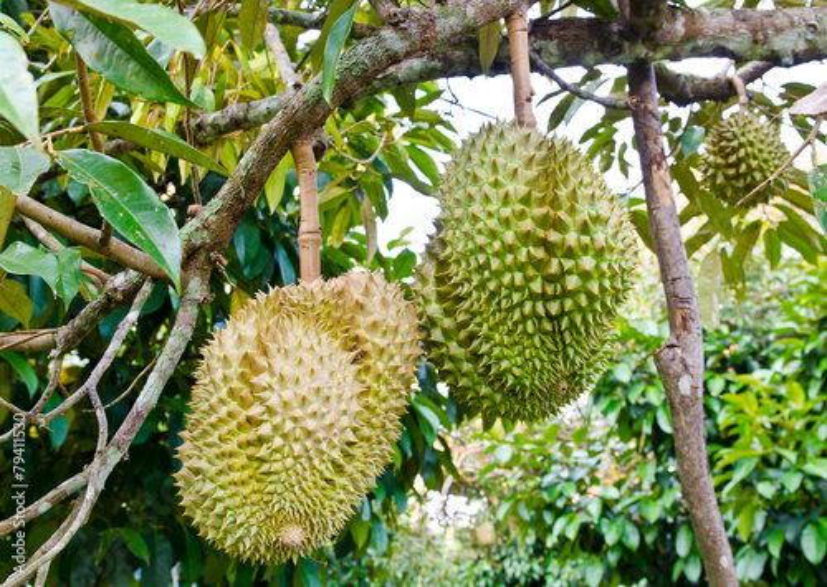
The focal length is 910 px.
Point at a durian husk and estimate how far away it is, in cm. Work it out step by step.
Location: (523, 275)
Opposite edges: (516, 417), (533, 129)
Size in pixels = sqrt((533 - 516)**2 + (417 - 129)**2) = 289 px
True size ~ 26.3 cm
Depth = focal length * true size / size in pixels = 910 * 26.3 / 289 = 82.8 cm
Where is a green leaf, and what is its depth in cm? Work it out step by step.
Location: (116, 55)
Opposite edges: (52, 7), (197, 108)
Size in pixels = sqrt((197 - 52)**2 + (108 - 7)**2) = 177 px
True size ~ 11.8 cm
Depth = focal length * true size / size in pixels = 910 * 11.8 / 177 = 60.7 cm
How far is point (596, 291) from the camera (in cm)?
81.3
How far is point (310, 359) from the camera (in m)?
0.771
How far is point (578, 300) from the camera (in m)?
0.814
